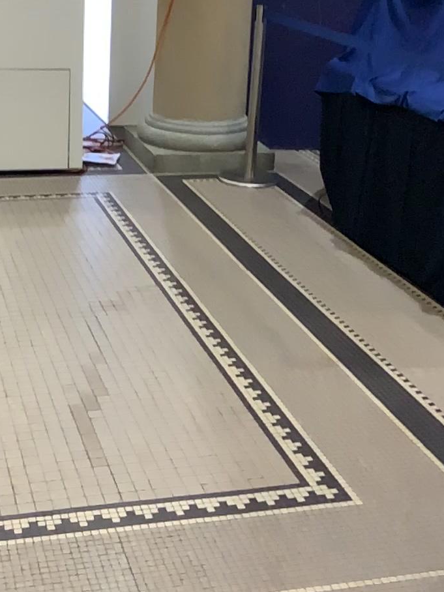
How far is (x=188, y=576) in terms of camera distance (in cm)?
240

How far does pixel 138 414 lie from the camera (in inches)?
121

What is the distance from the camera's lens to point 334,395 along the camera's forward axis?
10.7ft

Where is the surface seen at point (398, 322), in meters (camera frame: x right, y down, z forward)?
(0.62, 0.09, 3.82)

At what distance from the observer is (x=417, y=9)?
451 centimetres

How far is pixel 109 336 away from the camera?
3.55m

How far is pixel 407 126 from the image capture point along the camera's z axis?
425 centimetres

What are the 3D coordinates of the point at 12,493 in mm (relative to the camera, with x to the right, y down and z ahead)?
(-523, 487, 2641)

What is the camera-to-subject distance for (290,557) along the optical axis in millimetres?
2498

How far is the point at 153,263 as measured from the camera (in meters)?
4.22

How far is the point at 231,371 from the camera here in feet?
11.0
